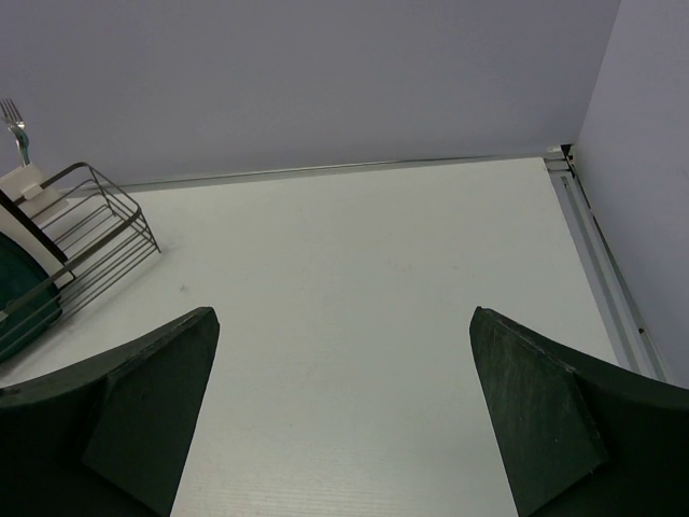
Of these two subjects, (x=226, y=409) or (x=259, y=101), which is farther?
(x=259, y=101)

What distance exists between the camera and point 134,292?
2.331 ft

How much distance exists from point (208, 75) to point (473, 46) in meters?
0.43

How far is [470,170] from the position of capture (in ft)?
2.49

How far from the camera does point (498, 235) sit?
2.153ft

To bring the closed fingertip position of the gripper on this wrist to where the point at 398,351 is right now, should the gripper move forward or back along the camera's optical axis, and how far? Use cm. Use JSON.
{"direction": "forward", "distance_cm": 41.3}

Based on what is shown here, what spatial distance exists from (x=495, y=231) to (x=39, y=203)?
2.639 feet

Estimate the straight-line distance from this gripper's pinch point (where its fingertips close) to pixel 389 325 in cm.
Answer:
45.2

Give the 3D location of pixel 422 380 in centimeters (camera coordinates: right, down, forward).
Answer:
(10.3, 15.5, 53.2)

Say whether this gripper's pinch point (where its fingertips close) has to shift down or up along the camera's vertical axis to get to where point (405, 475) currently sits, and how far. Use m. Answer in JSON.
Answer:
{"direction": "down", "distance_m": 0.221}

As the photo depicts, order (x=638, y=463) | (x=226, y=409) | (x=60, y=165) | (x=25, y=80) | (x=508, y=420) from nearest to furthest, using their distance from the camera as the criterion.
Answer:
(x=638, y=463)
(x=508, y=420)
(x=226, y=409)
(x=25, y=80)
(x=60, y=165)

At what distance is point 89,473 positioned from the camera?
0.08m

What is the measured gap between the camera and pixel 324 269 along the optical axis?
0.67 m

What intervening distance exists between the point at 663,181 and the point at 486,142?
1.082 ft

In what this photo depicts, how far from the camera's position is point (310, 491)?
1.552 feet

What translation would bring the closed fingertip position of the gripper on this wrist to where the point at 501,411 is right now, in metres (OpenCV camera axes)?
(0.045, 0.023, -0.030)

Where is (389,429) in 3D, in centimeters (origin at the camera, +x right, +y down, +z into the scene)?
(5.8, 20.4, 50.2)

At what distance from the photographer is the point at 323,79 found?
705 mm

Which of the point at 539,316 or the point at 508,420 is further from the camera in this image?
the point at 539,316

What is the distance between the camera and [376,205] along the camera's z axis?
0.74m

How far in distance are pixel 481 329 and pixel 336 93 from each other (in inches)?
26.10

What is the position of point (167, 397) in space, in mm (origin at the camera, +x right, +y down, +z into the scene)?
(-45, 37, 109)

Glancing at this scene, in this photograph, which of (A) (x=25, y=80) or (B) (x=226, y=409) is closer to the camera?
(B) (x=226, y=409)

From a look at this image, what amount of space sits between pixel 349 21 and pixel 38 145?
2.253 feet

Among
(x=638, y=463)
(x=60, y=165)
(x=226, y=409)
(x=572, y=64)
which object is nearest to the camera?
(x=638, y=463)

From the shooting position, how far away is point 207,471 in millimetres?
507

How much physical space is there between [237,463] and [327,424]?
117 mm
